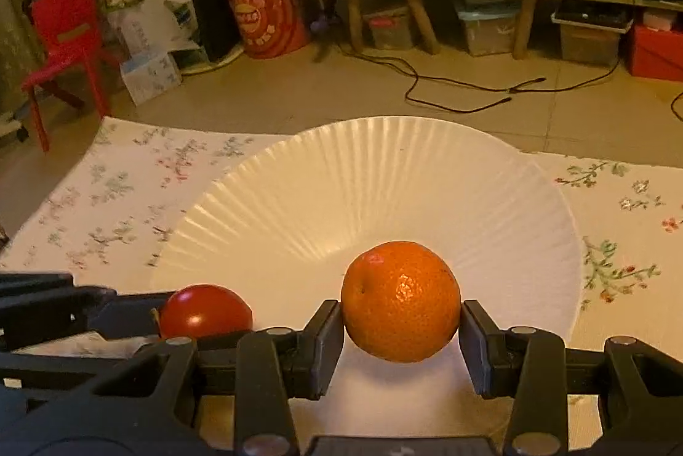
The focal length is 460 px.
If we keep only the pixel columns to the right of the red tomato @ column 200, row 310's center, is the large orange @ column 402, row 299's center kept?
yes
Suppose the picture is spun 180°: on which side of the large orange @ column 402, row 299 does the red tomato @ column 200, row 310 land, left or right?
right
